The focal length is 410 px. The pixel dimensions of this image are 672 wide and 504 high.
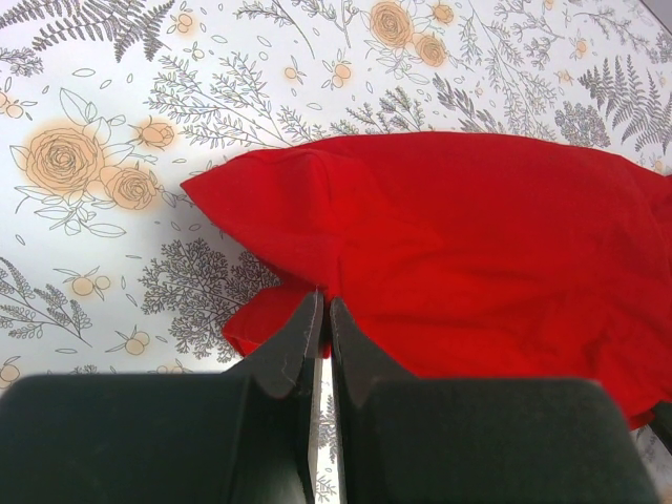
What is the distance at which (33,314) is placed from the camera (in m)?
0.236

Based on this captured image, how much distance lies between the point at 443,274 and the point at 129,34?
0.273 m

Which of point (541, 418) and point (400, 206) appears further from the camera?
point (400, 206)

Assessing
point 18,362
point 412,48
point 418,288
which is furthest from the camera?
point 412,48

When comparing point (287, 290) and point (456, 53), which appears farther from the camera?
point (456, 53)

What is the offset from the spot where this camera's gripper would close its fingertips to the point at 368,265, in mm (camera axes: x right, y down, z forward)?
(30, -12, 140)

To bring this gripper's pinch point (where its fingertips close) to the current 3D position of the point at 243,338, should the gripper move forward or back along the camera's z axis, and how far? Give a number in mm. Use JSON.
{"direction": "forward", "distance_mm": 109}

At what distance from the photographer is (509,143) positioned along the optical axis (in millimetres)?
338

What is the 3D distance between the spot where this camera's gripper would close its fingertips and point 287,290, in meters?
0.132

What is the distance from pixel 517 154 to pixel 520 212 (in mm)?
48

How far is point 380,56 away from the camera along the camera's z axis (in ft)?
1.079

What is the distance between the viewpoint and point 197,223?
0.271 m

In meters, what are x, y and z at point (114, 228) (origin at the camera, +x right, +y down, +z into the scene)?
(-0.132, -0.017, 0.254)

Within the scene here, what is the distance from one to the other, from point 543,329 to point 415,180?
173 mm

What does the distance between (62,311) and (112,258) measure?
0.041m

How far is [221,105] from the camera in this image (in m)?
0.282

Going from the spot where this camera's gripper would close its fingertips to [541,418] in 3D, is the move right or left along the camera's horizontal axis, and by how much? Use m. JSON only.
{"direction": "right", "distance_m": 0.018}

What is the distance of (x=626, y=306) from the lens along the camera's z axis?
14.52 inches

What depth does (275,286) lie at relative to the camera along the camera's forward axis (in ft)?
0.934

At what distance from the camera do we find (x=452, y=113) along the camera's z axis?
0.349 m

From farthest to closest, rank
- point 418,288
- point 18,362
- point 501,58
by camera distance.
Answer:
point 501,58 > point 418,288 > point 18,362

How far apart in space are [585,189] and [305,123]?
0.248 metres

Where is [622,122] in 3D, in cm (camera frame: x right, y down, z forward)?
(30.7, -13.9, 42.3)

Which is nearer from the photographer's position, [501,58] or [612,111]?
[501,58]

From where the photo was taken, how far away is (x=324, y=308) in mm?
133

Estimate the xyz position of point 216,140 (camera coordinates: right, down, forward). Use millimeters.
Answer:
(-75, -79, 279)

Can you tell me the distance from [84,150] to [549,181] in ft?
1.142
